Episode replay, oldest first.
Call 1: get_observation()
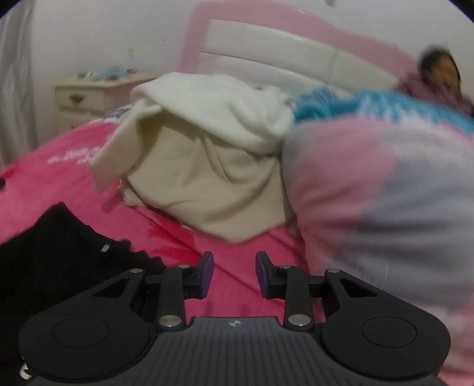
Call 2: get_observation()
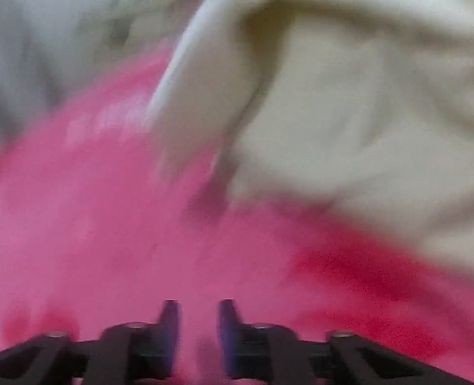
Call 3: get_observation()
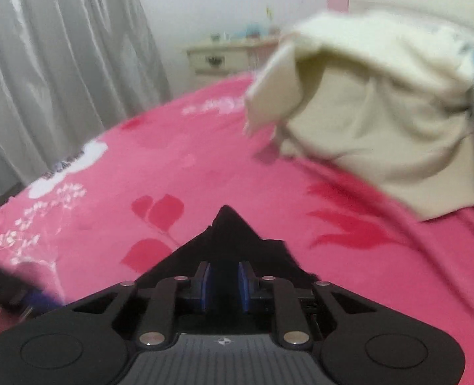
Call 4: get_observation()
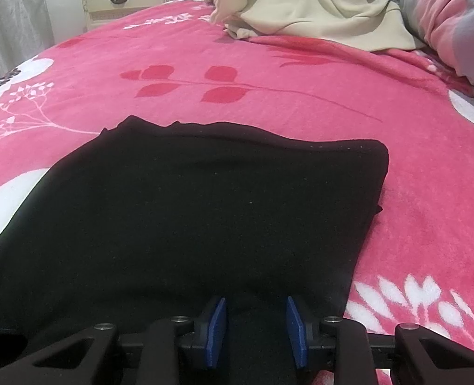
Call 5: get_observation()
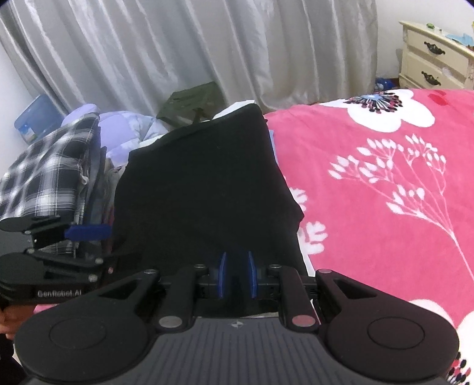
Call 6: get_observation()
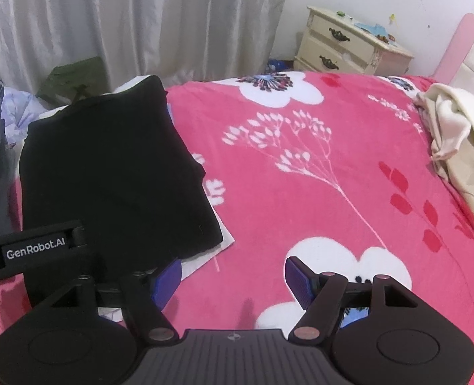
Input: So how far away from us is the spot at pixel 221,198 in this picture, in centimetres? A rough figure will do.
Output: 31
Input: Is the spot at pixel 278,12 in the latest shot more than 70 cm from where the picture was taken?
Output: yes
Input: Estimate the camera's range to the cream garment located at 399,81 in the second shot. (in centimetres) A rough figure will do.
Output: 22
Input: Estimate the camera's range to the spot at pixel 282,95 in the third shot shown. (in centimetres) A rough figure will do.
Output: 30
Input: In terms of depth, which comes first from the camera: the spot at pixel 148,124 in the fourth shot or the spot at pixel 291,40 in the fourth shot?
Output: spot at pixel 148,124 in the fourth shot
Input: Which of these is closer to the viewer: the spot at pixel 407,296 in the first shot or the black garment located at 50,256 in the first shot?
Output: spot at pixel 407,296 in the first shot
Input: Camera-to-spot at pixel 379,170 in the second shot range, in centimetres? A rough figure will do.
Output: 20
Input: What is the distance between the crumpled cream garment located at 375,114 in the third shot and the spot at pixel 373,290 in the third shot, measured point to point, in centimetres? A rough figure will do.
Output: 22
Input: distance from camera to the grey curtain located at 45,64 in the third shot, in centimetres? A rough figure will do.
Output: 83
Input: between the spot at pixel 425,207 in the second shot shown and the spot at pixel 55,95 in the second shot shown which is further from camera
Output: spot at pixel 55,95 in the second shot shown
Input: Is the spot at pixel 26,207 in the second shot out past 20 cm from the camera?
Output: yes
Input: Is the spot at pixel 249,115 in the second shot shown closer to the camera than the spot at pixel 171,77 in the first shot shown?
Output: yes
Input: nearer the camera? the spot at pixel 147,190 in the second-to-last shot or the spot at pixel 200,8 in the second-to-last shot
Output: spot at pixel 147,190 in the second-to-last shot
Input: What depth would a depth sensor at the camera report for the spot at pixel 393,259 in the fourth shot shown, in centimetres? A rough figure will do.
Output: 19
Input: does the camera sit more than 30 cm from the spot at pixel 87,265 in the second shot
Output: no
